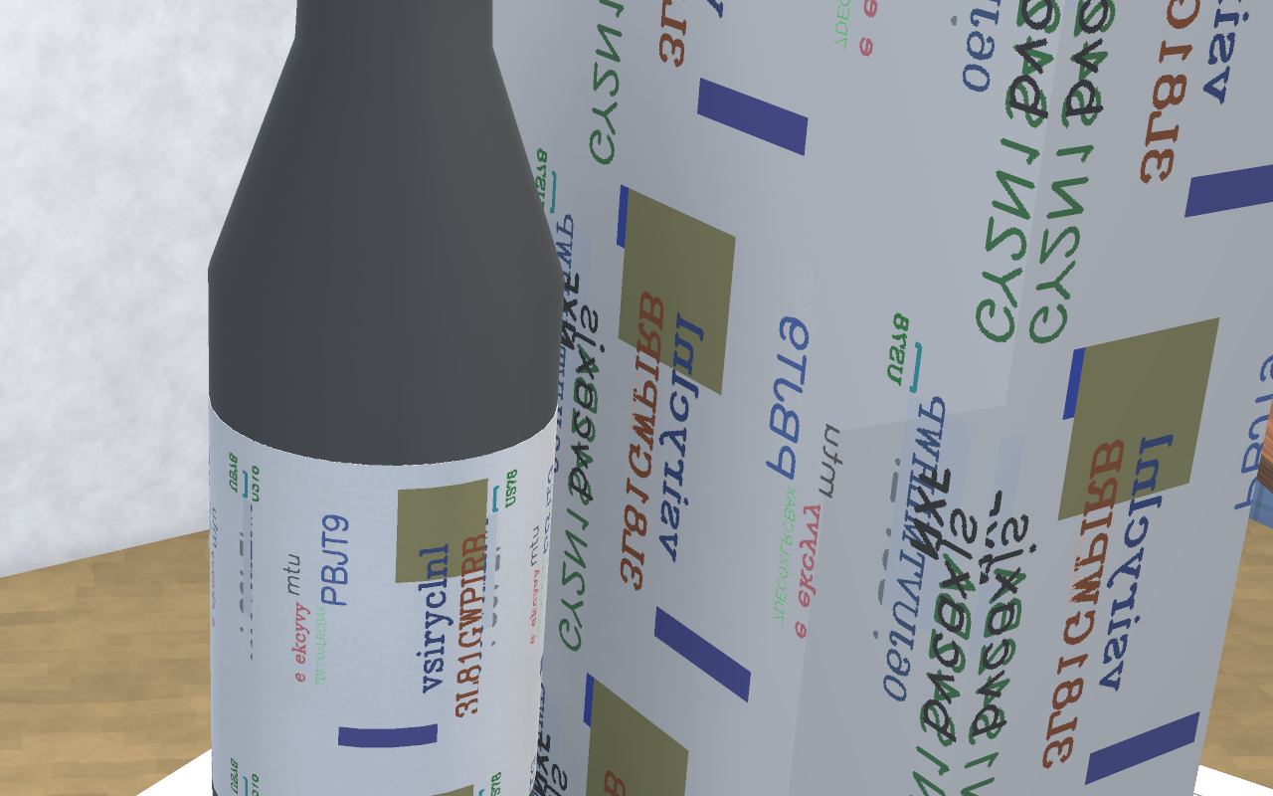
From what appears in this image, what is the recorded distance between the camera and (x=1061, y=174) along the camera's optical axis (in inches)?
11.60

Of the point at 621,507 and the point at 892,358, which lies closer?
the point at 892,358

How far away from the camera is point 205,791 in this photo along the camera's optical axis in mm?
448

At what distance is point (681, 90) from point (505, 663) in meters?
0.103

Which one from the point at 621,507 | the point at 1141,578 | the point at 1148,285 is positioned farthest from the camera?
the point at 621,507

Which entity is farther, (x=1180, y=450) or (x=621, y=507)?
(x=621, y=507)

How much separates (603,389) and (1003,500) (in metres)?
0.101

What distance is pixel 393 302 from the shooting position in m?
0.325

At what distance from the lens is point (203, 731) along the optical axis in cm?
301.2

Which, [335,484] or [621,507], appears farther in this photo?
[621,507]

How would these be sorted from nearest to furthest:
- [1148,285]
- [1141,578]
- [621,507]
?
[1148,285] → [1141,578] → [621,507]

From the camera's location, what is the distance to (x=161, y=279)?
339.8 centimetres

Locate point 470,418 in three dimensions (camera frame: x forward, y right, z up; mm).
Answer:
(336, -27, -3)

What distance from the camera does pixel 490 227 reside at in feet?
1.088

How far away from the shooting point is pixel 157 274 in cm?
339.0

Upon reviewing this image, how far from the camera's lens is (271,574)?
1.133 ft

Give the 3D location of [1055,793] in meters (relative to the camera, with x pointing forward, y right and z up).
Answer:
(0.348, 0.070, -0.066)

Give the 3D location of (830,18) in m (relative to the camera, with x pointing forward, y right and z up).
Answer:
(0.322, 0.030, 0.059)

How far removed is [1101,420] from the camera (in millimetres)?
320

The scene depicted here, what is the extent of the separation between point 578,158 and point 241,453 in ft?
0.286

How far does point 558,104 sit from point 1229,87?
129 mm

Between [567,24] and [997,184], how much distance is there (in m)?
0.110

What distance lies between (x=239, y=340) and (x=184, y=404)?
3.246 metres
